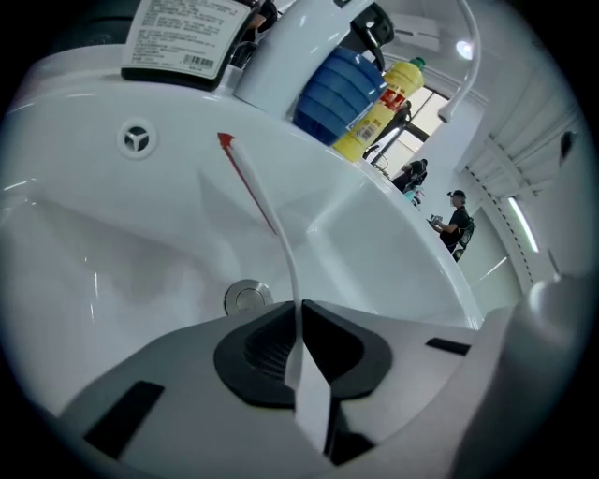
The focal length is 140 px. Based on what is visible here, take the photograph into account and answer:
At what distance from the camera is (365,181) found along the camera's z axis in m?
0.214

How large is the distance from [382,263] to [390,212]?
82 millimetres

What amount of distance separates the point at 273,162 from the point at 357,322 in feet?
0.472

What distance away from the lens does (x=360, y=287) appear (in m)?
0.226

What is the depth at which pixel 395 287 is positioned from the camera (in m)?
0.194

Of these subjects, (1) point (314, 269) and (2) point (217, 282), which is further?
(1) point (314, 269)

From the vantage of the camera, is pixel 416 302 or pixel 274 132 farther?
pixel 416 302

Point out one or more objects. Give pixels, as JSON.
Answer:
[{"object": "squeegee", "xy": [270, 213]}]

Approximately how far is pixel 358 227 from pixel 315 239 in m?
0.079

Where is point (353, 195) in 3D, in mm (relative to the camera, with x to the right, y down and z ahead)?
(94, -70, 227)

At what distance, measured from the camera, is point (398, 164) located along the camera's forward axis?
11.400 ft

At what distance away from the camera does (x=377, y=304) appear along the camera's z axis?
0.211 meters

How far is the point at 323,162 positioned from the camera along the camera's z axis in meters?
0.160

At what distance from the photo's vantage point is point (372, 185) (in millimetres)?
209

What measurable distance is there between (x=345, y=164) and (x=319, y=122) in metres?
0.083

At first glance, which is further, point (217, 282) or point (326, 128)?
point (217, 282)

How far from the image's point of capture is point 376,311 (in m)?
0.212

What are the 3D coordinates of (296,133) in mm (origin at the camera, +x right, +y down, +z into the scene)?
(-2, -98, 116)
